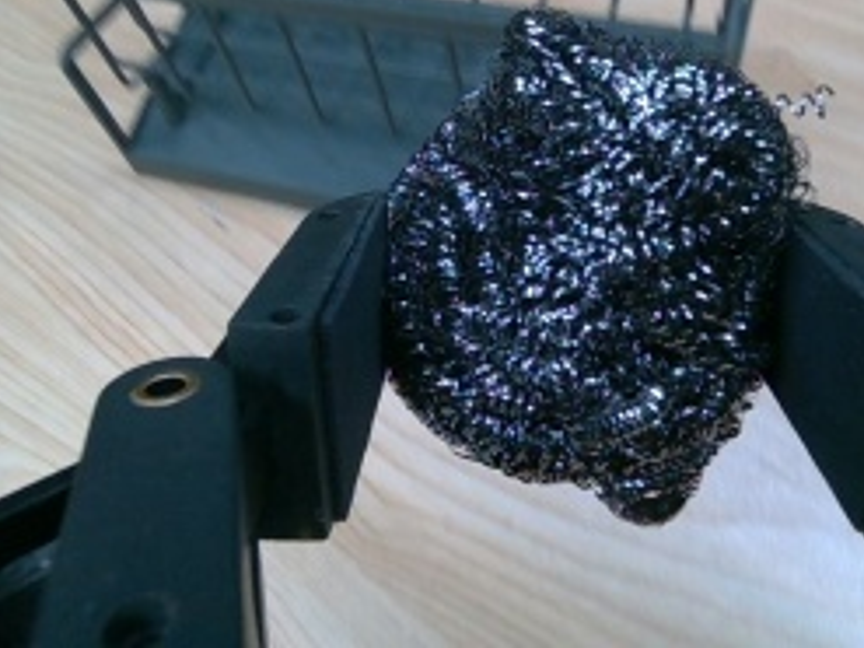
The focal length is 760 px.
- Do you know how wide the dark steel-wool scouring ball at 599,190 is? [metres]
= 0.050
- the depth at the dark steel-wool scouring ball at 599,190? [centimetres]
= 8.9
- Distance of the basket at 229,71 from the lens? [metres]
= 0.304
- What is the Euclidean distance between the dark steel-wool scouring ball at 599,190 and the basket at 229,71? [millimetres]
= 255
